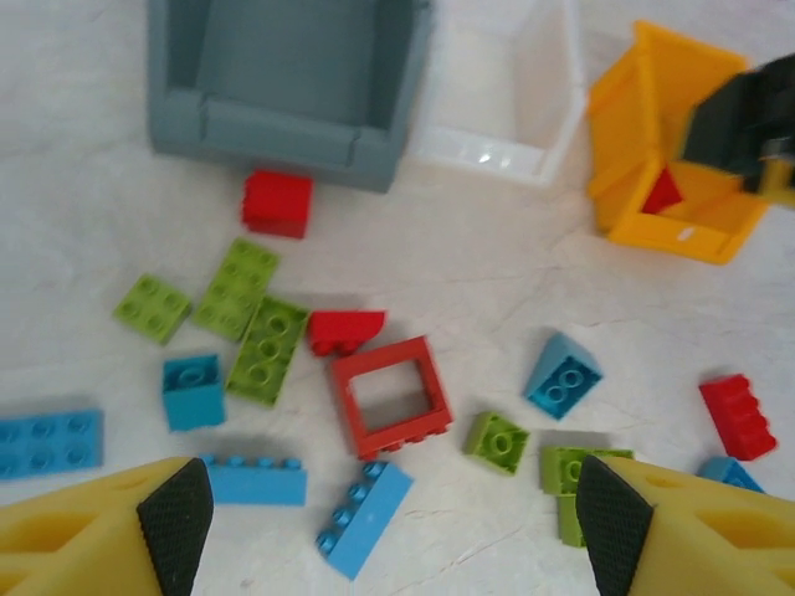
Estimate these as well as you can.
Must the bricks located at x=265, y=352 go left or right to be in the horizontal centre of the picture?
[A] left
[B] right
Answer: [B] right
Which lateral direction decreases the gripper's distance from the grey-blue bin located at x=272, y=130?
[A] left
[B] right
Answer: [A] left
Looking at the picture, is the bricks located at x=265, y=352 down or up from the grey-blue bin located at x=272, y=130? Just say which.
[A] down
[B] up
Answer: [A] down
